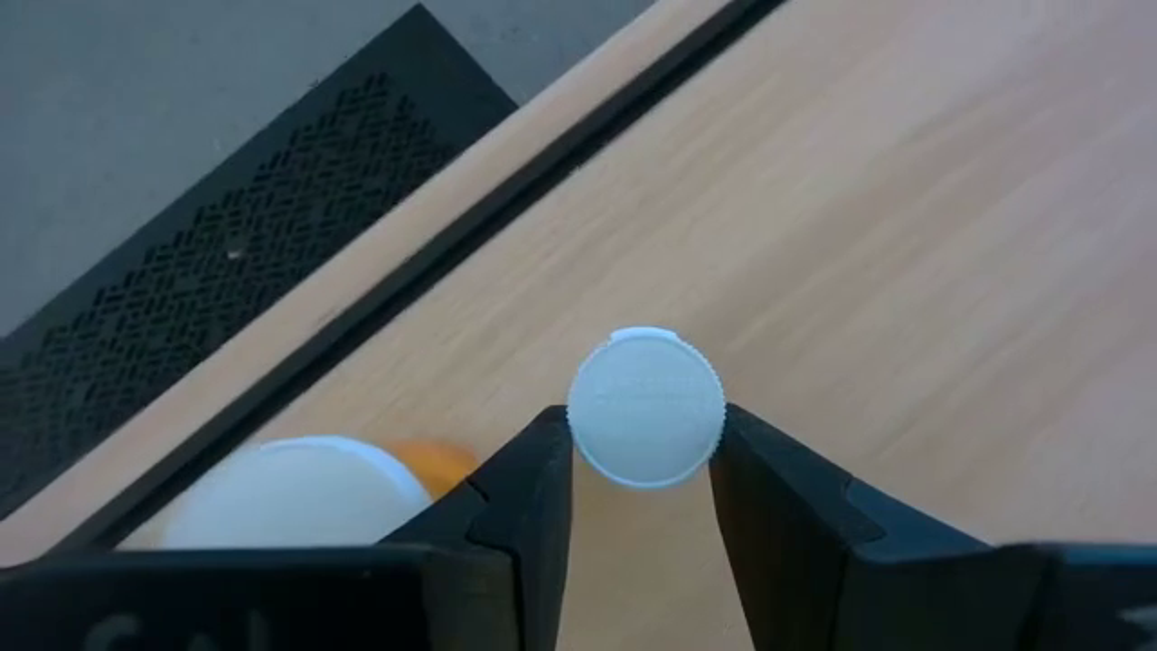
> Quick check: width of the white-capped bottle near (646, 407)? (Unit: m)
The white-capped bottle near (646, 407): about 0.025m.
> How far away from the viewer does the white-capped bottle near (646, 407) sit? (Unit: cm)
It's about 9.4cm away.
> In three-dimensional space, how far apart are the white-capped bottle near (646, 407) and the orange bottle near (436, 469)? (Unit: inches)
That's roughly 2.4in.
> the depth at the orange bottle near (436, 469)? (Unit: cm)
Around 13.3cm.
